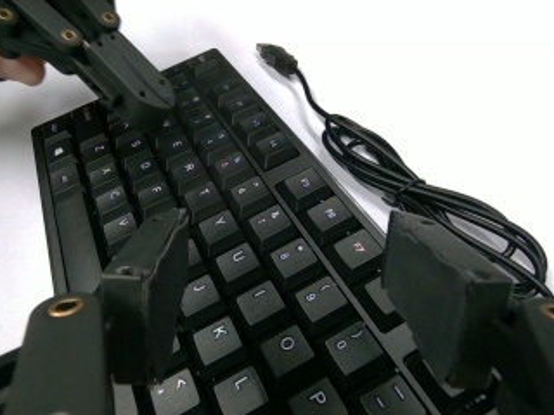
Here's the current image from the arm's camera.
does the camera sit more than 300 millimetres from the spot at column 444, row 196
1) No
2) Yes
-> 1) No
From the camera, how far is the spot at column 253, row 18?
1) 302 millimetres
2) 677 millimetres
3) 452 millimetres
-> 1) 302 millimetres
Kindly provide the distance between the spot at column 61, row 142 and the spot at column 447, row 343.
1) 212 millimetres
2) 432 millimetres
3) 617 millimetres
4) 302 millimetres
-> 1) 212 millimetres
Give me the direct distance from the spot at column 253, row 18 to the spot at column 64, row 305.
1) 296 millimetres
2) 182 millimetres
3) 481 millimetres
4) 783 millimetres
-> 1) 296 millimetres
Work out how far the spot at column 447, row 343 is from the camera's viewpoint.
1) 189 millimetres
2) 71 millimetres
3) 44 millimetres
4) 116 millimetres
-> 2) 71 millimetres
whats closer to the camera the spot at column 64, row 305 or the spot at column 35, row 120
1) the spot at column 64, row 305
2) the spot at column 35, row 120
-> 1) the spot at column 64, row 305
